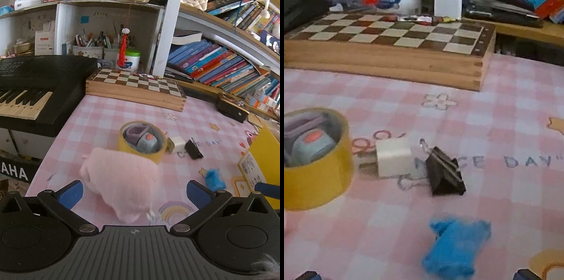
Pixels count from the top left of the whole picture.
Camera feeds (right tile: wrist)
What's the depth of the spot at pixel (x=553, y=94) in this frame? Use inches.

Roughly 17.3 in.

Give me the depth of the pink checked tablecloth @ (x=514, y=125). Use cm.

Roughly 37.6 cm.

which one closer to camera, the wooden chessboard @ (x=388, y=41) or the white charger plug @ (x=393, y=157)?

It looks like the white charger plug is nearer.

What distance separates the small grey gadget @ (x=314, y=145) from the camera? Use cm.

Looks like 27.7 cm.

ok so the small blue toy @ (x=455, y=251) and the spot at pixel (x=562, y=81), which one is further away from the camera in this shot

My answer is the spot at pixel (x=562, y=81).

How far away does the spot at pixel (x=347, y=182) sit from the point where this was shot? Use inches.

11.4 in or so.

